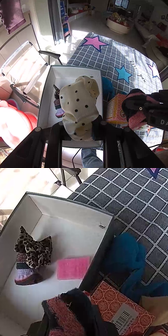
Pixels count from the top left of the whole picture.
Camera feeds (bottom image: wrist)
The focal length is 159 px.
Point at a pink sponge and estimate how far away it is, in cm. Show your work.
Pixel: (73, 268)
Endpoints: (73, 257), (73, 279)
Apparent size = 279 − 257 = 22 px
Real size ≈ 4.6 cm
Depth = focal length × real size ÷ apparent size = 159 × 4.6 ÷ 22 = 33.2 cm
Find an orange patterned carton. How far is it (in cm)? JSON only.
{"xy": [122, 311], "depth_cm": 16.6}
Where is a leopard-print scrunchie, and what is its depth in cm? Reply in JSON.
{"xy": [34, 250], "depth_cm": 31.0}
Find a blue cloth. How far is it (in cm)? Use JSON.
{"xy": [127, 257], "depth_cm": 27.2}
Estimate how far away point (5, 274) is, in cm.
36.9
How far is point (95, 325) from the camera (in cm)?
9.0
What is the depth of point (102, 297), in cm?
17.7
